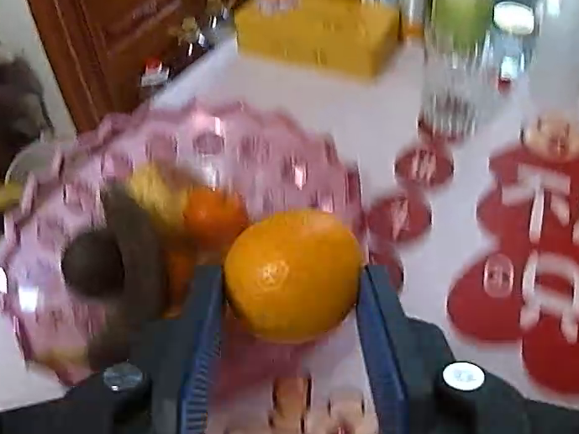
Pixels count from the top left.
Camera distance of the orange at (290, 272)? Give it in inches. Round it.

4 inches

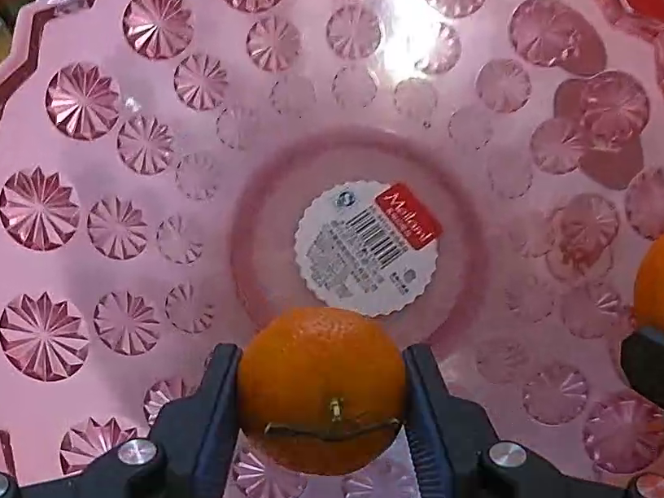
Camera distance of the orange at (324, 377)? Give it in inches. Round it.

4 inches

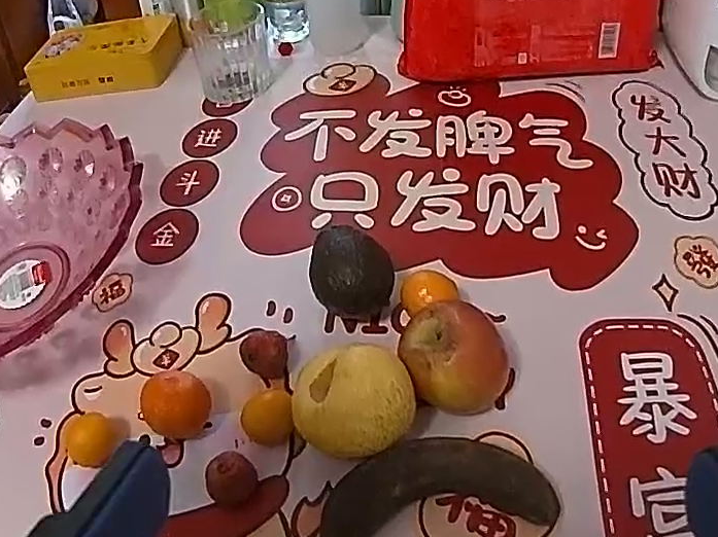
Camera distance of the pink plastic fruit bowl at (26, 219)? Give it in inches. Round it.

19 inches

